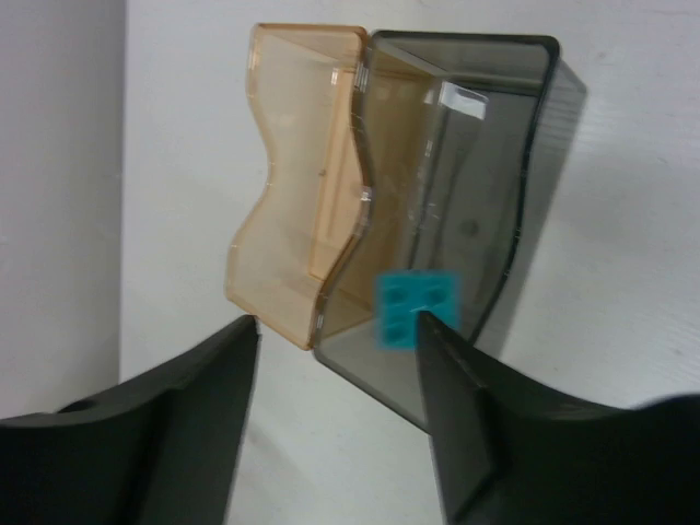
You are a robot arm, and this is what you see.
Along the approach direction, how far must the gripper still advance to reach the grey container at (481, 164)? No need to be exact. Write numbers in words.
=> Ten centimetres
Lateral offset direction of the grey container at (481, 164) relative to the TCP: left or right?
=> Right
